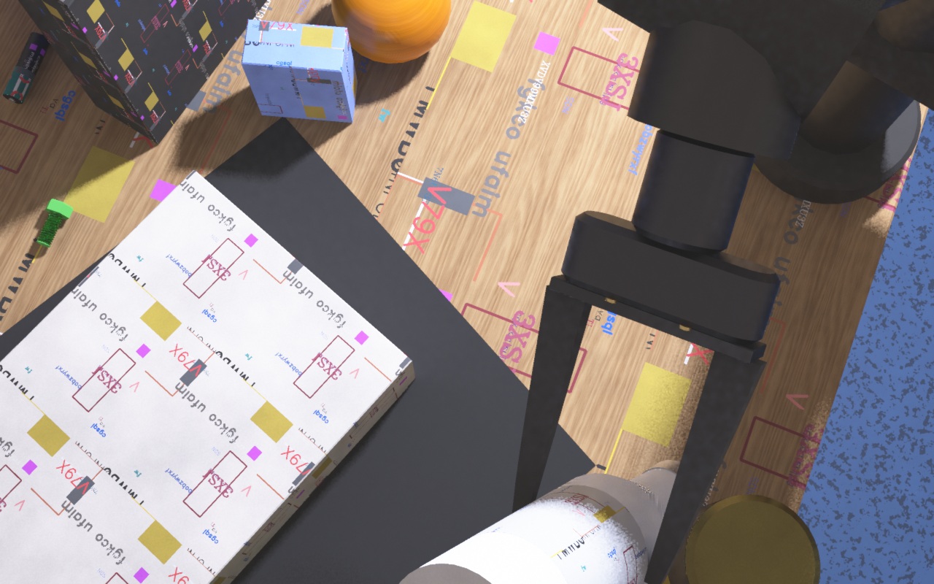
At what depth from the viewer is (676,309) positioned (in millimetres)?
468

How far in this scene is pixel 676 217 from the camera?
1.500 feet

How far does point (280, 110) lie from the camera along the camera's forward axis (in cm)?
79.7

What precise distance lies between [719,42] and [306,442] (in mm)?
370

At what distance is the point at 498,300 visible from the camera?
77.6 cm

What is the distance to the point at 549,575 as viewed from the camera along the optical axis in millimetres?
429

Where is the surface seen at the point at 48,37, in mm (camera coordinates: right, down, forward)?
(-256, -156, 705)

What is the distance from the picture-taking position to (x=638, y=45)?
2.706 ft

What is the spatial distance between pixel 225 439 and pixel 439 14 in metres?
0.313

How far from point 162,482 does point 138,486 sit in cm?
1.4

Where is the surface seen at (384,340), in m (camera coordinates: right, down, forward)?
(-0.050, 0.030, 0.705)

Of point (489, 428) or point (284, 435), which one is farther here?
point (489, 428)

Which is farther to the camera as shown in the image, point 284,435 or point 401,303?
point 401,303

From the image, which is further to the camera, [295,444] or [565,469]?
[565,469]

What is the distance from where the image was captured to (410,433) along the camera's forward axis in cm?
75.2

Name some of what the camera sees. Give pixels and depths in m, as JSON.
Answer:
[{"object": "bolt", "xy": [53, 221], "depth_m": 0.776}, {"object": "bottle", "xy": [566, 536], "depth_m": 0.457}]

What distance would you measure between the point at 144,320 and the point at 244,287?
0.210 ft

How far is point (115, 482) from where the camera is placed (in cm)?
68.2
